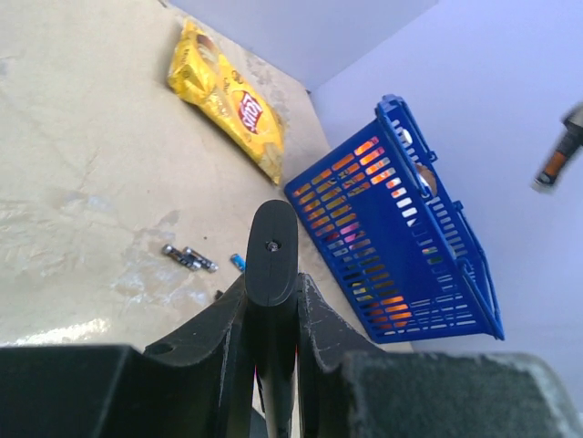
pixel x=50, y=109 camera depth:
31.8 cm
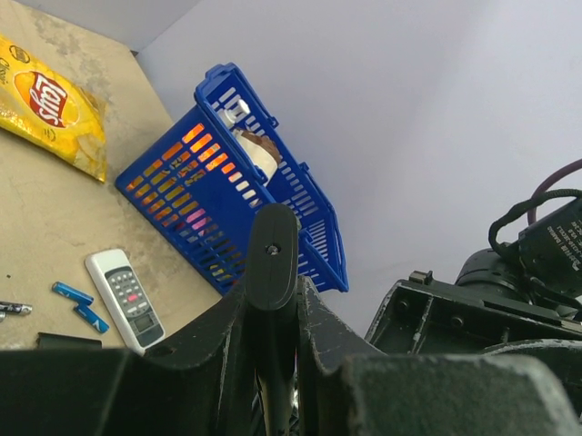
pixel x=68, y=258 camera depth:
40.6 cm
